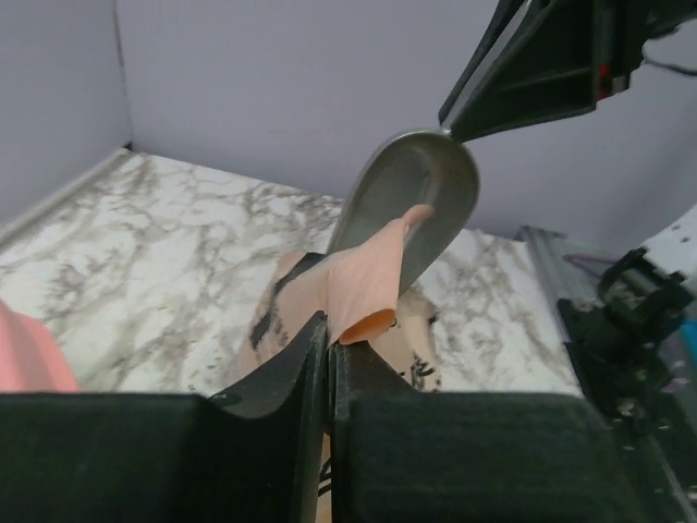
what depth is pixel column 235, row 40 at
[A] 66.8 cm
[B] 44.3 cm
A
Find the distance between pixel column 82, row 32 and the camera.
[A] 181.4 cm
[B] 125.5 cm
[C] 86.9 cm
[D] 60.1 cm
D
Tell me the distance from the viewpoint to pixel column 69, row 170.
[A] 36.9 cm
[B] 21.5 cm
[C] 63.4 cm
[D] 12.5 cm
C
How far into the scene is pixel column 389, row 280, counting from the camera?
[A] 13.5 cm
[B] 27.3 cm
[C] 111.4 cm
[D] 55.1 cm
A
Which is nearest the camera out of pixel column 399, row 442 and pixel column 414, row 197?
[A] pixel column 399, row 442
[B] pixel column 414, row 197
A
